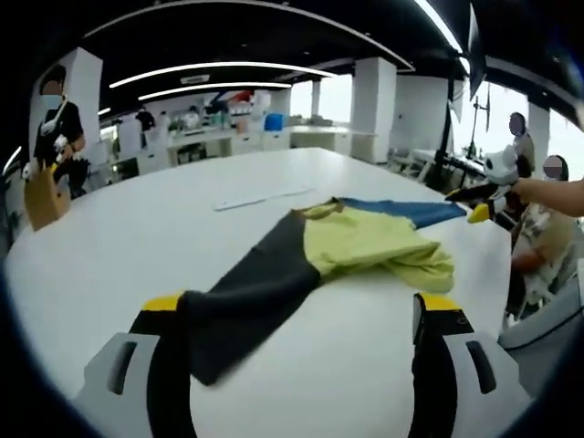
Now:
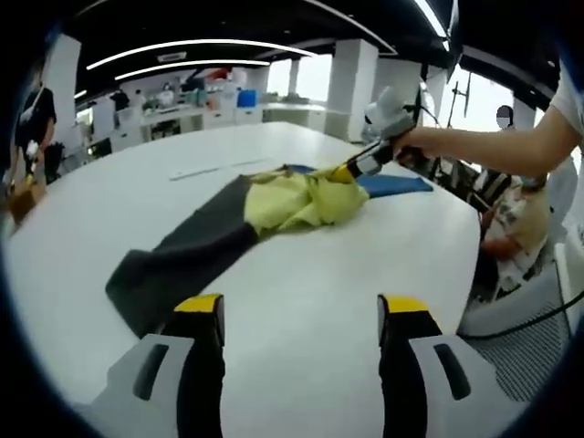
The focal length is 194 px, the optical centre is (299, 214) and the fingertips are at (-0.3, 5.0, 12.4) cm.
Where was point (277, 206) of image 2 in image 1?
[337, 245]
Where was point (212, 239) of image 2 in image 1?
[277, 282]
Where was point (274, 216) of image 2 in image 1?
[335, 256]
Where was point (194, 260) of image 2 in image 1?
[262, 305]
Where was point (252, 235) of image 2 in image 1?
[317, 278]
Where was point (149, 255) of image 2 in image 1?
[208, 298]
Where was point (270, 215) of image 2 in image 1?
[331, 256]
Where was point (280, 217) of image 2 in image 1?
[343, 258]
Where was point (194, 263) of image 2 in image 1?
[262, 308]
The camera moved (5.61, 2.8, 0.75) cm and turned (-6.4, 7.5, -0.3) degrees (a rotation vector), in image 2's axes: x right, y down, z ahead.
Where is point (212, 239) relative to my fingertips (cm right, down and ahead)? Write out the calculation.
Match in image 1: (277, 282)
Lens distortion: too large to triangulate
Estimated depth: about 23.9 cm
Right of the camera: about -11.7 cm
Down from the camera: about 3.3 cm
From the fingertips = (right, down, depth) - fingertips = (-11.7, 3.3, 23.9) - (-0.3, 5.0, 12.4) = (-11.4, -1.7, 11.5) cm
Would closing now pinch that exact spot? no
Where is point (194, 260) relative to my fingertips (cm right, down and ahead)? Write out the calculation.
Match in image 1: (262, 305)
Lens distortion: too large to triangulate
Estimated depth: about 20.5 cm
Right of the camera: about -12.7 cm
Down from the camera: about 5.5 cm
From the fingertips = (right, down, depth) - fingertips = (-12.7, 5.5, 20.5) - (-0.3, 5.0, 12.4) = (-12.4, 0.5, 8.1) cm
Would closing now pinch that exact spot? no
